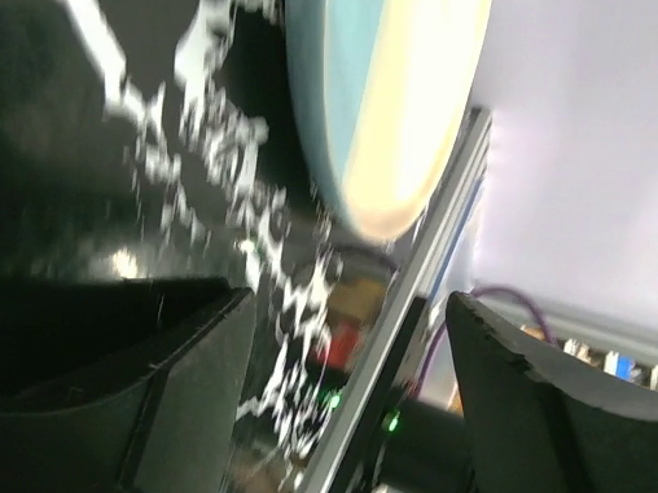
**Give me the depth of the surface at 387,17.
A: 4.2 in
B: 11.3 in
C: 6.9 in**
C

**I'd like to know which is nearer the camera: the surface at 416,263 or the surface at 450,479.
A: the surface at 450,479
B: the surface at 416,263**
A

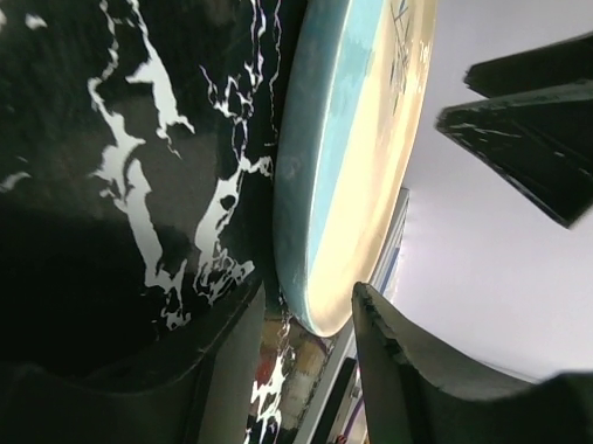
**Give me the depth of the surface at 144,43.
A: 5.7 in
B: 3.1 in**
B

**I'd like to know which is nearer the camera: the surface at 464,365 or the surface at 391,319.
A: the surface at 391,319
B: the surface at 464,365**
B

